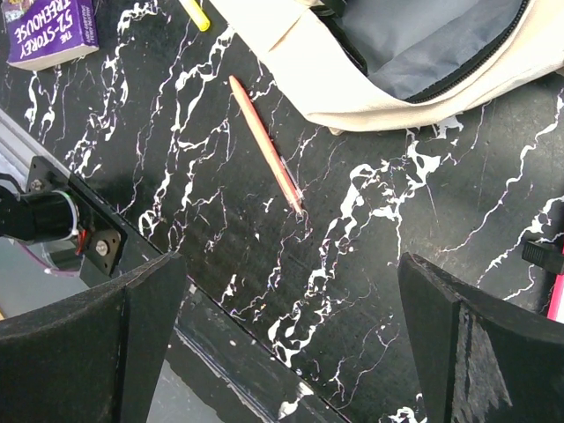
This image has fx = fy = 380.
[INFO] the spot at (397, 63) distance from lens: 24.5 centimetres
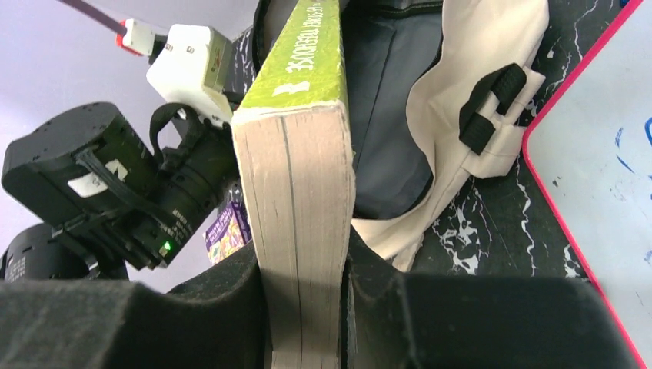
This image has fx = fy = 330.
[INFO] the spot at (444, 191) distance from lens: 29.4 centimetres
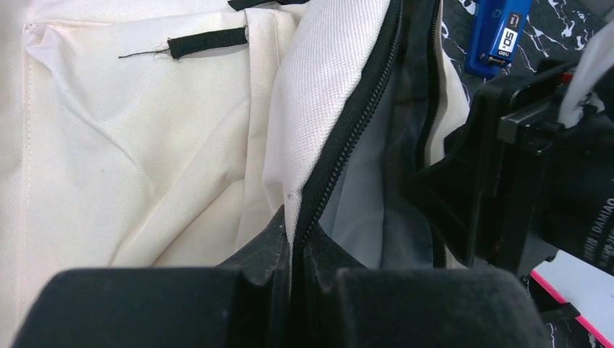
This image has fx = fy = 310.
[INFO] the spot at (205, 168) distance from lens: 19.6 centimetres
